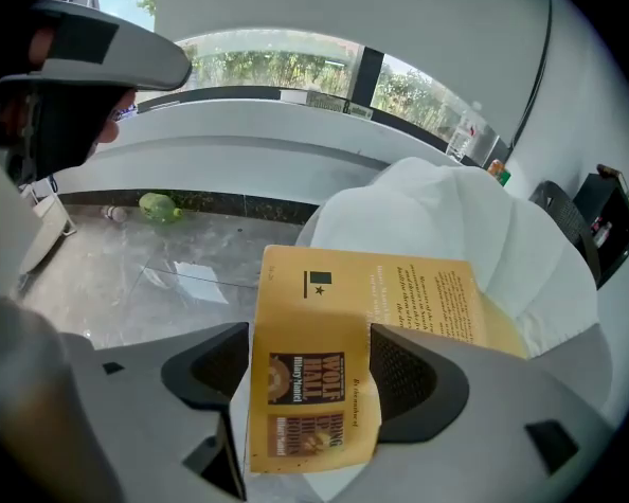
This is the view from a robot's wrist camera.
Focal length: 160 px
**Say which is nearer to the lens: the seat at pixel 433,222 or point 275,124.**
the seat at pixel 433,222

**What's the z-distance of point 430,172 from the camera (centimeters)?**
25 cm

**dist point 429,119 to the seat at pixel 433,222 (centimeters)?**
81 cm

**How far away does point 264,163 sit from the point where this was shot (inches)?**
16 in

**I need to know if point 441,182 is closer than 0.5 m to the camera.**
yep

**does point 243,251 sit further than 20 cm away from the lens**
yep

